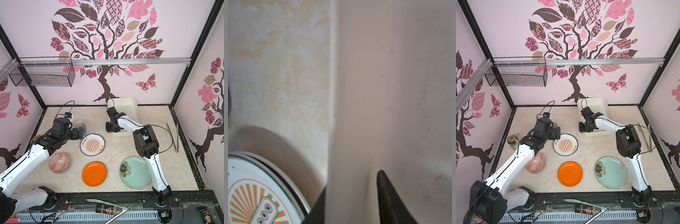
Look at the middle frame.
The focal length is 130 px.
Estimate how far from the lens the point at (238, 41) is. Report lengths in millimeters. 163 mm.
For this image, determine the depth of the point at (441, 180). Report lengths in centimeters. 9.3 cm.
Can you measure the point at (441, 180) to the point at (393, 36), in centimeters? 11.6 cm.
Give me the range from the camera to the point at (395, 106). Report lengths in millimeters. 100 mm.
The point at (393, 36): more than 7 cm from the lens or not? Yes.
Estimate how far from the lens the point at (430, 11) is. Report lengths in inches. 3.1 in.
